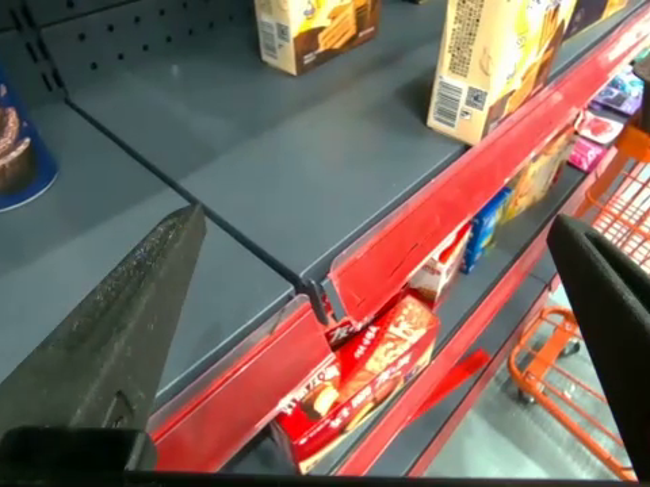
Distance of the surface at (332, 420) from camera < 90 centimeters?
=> yes
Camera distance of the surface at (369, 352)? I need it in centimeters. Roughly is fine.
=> The depth is 54 centimeters.
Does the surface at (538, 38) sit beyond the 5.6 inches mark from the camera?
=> yes
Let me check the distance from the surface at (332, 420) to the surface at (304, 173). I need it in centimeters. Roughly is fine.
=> Best guess: 32 centimeters.
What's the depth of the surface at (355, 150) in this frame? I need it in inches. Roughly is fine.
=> Estimated at 12 inches.
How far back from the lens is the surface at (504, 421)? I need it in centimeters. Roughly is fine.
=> About 104 centimeters from the camera.
